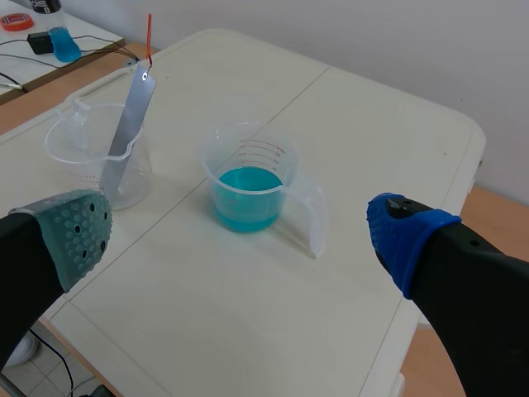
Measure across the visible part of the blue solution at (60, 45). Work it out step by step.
Real span ≈ 5.7 cm
Edges: (54, 49), (72, 39)
Apparent span = √((72 - 54)² + (49 - 39)²) = 21 px
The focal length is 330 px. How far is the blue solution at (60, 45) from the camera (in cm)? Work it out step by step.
Distance from the camera = focal length × real span / apparent span = 330 × 5.7 / 21 = 89.6 cm
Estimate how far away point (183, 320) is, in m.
0.288
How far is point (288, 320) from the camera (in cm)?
29.2
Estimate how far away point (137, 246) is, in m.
0.332
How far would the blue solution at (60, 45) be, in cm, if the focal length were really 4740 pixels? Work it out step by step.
Distance from the camera = focal length × real span / apparent span = 4740 × 5.7 / 21 = 1286.6 cm
